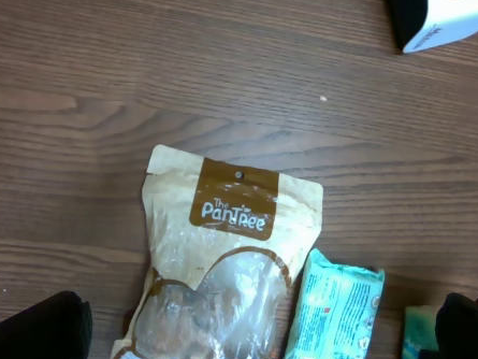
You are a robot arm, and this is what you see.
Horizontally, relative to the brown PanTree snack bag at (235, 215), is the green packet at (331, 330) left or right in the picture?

Right

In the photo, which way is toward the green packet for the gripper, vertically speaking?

Down

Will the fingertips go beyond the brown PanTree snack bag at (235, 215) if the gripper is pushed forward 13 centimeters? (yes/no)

No

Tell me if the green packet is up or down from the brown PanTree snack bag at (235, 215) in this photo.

Down

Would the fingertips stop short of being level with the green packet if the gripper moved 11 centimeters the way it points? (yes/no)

Yes

